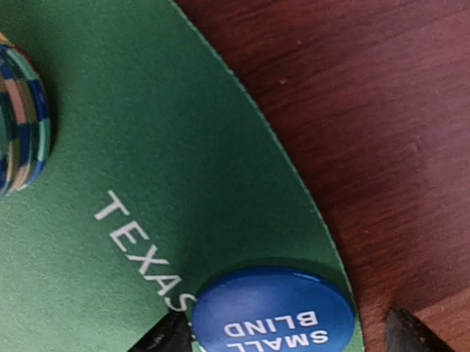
* **alignment offset from the gripper axis to the blue SMALL BLIND disc:** 0.4 centimetres to the left / 1.1 centimetres up.
